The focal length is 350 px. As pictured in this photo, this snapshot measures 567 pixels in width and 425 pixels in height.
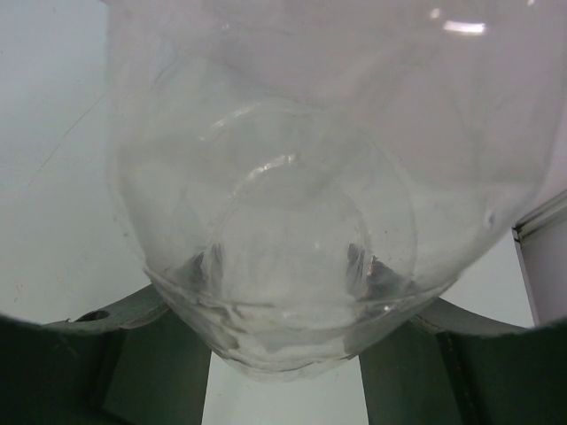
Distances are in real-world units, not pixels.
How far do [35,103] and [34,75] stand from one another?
0.157 feet

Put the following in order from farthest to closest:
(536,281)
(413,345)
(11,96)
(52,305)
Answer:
(536,281), (11,96), (52,305), (413,345)

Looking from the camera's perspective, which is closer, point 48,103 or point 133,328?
point 133,328

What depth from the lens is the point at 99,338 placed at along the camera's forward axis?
53 mm

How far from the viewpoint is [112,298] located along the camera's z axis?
305 millimetres

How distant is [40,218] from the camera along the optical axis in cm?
32.0

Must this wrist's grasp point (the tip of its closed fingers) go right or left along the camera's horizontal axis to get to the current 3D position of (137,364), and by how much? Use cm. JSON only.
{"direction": "left", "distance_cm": 2.7}

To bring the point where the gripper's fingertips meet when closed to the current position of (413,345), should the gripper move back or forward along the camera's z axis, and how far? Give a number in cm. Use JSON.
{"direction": "back", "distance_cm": 7.8}

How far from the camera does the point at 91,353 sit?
0.165ft

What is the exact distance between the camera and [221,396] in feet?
0.960

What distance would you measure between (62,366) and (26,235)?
0.328 metres

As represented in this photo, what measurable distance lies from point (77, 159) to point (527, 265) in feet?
2.426

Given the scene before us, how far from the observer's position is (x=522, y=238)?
66.7 cm

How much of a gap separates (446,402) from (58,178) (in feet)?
1.296

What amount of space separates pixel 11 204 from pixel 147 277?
0.463ft

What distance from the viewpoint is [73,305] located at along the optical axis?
290 mm

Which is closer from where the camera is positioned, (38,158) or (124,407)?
(124,407)

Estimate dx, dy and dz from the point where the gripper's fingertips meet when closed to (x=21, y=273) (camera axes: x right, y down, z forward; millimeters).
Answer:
(-223, 32, 139)

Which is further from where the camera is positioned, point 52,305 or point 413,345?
point 52,305

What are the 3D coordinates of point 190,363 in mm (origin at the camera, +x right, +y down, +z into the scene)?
(-28, 43, 100)

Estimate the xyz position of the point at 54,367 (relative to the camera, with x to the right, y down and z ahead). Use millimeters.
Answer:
(-32, 21, 47)

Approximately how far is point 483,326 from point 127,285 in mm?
312

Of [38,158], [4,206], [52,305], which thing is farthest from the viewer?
[38,158]

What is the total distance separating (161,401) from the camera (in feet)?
0.257

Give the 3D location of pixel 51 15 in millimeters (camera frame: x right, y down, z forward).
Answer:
(-332, -281, 483)

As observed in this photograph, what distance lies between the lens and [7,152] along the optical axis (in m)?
0.344

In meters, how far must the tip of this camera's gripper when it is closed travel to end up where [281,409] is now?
0.219
